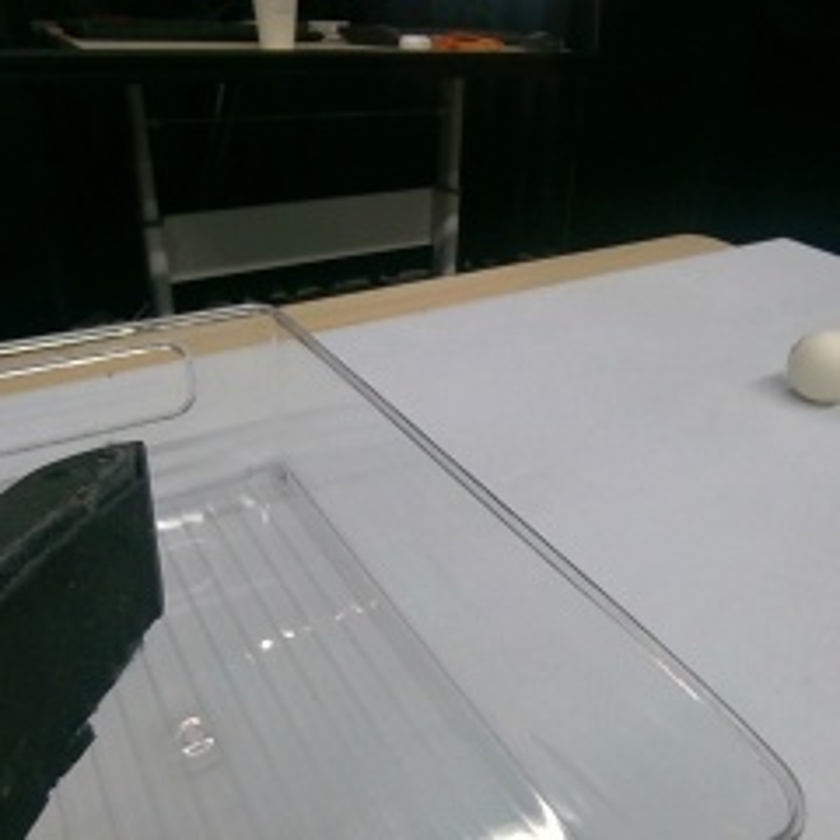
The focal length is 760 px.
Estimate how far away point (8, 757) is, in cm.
6.2
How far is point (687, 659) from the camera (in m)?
0.263
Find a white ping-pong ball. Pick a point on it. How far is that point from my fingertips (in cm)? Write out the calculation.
Where the fingertips would meet: pixel (526, 470), depth ≈ 11.4 cm
White ping-pong ball: pixel (824, 358), depth ≈ 41.2 cm
Ahead = object depth − fingertip depth = 41.2 − 11.4 = 29.8 cm
Right of the fingertips ≈ 18.7 cm
Down from the fingertips ≈ -4.1 cm
Straight-line distance = √(ahead² + right² + down²) = √(29.8² + 18.7² + (-4.1)²) = 35.4 cm
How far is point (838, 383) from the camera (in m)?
0.413
